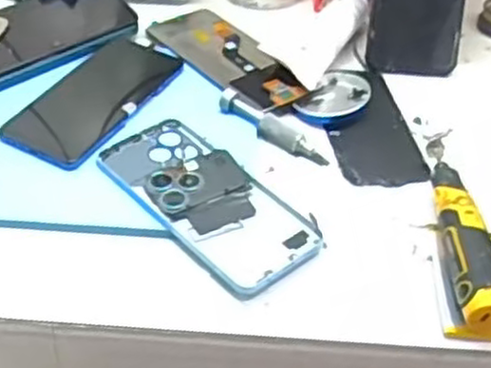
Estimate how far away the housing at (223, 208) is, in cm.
51.9
